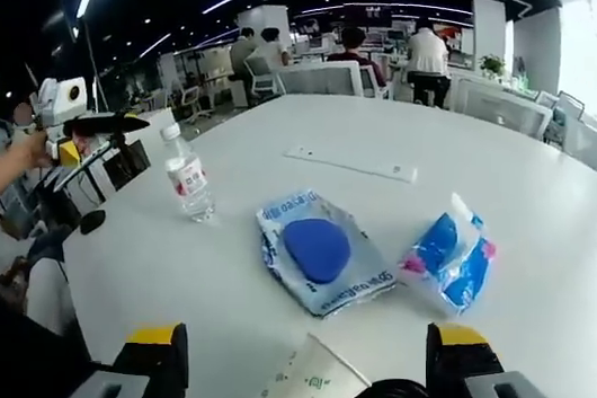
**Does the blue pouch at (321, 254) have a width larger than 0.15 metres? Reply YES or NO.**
NO

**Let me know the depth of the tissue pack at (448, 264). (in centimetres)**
21.5 centimetres

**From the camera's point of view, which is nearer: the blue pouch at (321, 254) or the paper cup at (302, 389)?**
the paper cup

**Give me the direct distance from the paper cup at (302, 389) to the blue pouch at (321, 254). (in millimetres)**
183 millimetres

